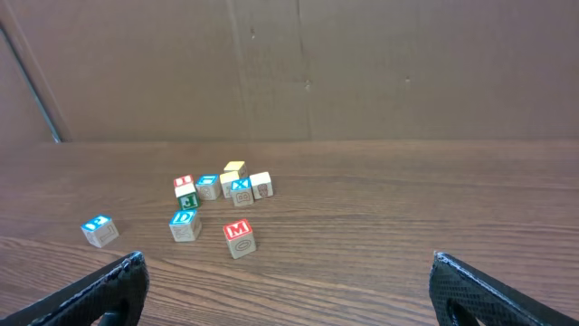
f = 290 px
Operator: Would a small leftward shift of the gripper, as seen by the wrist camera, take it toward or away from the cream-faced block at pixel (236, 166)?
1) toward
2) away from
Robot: 1
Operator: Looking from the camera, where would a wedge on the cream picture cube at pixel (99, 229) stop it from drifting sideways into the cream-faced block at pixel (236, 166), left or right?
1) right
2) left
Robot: 1
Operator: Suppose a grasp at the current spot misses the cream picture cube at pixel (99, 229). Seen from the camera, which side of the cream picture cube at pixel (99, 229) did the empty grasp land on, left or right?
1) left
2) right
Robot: 2
